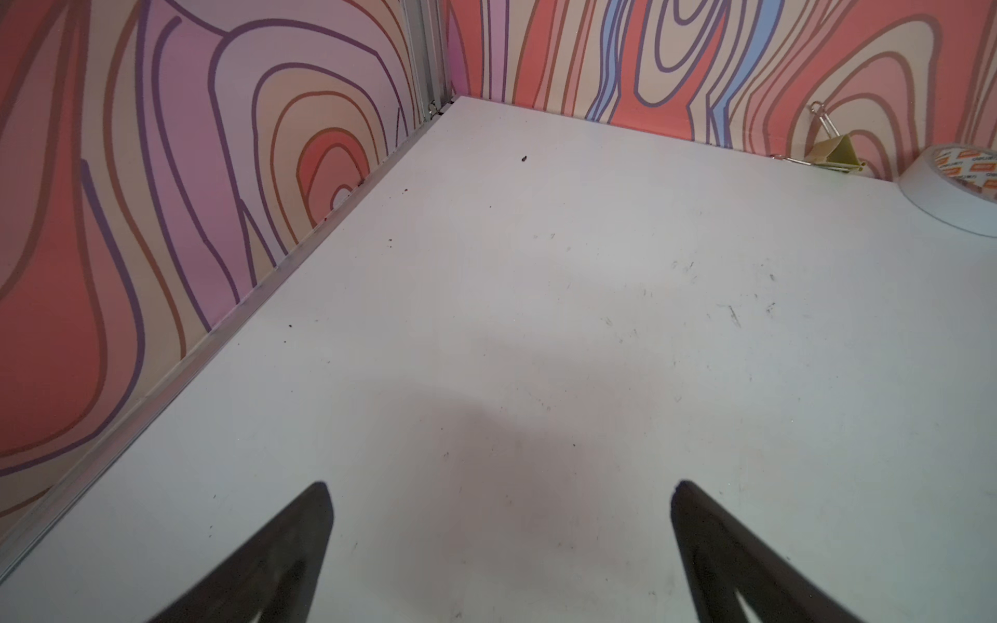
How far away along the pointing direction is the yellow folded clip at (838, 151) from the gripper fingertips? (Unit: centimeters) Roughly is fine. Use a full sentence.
Depth-wise, along the approach, the yellow folded clip at (838, 151) lies in front of the fingers by 29 cm.
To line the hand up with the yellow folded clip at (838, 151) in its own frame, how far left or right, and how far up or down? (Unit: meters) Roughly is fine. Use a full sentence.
Aligning the claw with the yellow folded clip at (838, 151) in the gripper's own frame takes 0.32 m to the right and 0.06 m up.
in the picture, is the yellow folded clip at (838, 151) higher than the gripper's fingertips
Yes.
